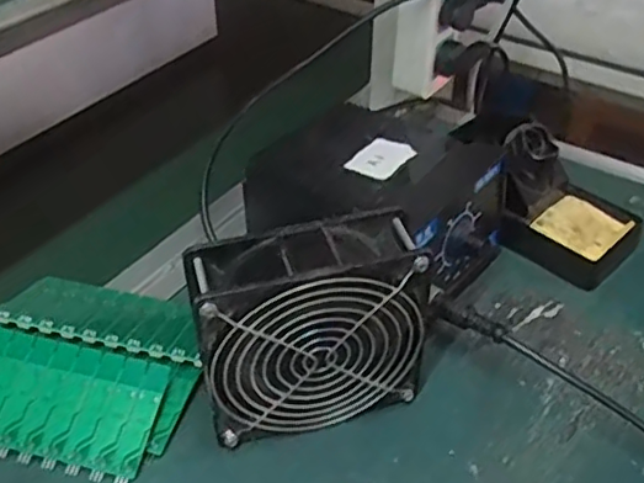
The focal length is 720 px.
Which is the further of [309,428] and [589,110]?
[589,110]

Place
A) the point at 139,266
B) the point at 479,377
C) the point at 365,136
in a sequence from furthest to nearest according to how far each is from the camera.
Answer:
the point at 139,266 → the point at 365,136 → the point at 479,377

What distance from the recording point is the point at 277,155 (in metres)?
0.479

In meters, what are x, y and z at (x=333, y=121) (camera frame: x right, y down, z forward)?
(0.008, -0.086, 0.517)

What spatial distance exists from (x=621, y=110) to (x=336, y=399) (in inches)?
21.44

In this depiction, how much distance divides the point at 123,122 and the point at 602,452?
2.048ft

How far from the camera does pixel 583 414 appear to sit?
0.423 metres

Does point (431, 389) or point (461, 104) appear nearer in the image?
point (431, 389)

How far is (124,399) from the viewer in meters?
0.409

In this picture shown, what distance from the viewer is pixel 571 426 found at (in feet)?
1.374

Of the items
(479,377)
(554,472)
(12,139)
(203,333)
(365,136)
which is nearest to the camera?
(203,333)

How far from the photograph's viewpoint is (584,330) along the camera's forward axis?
47.2cm

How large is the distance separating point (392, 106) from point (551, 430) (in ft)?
1.100

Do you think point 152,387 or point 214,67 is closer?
point 152,387

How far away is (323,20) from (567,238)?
1.508 ft

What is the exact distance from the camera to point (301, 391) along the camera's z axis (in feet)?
1.275

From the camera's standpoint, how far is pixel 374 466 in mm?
397

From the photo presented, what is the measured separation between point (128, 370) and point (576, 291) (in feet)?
0.988

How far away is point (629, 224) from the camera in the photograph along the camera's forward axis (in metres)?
0.518

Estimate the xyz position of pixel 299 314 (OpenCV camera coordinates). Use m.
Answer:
(-0.011, 0.036, 0.354)

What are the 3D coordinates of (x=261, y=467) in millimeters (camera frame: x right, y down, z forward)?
(-33, 124, 397)

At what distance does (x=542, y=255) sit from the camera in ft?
1.677

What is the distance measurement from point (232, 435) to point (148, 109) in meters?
0.516
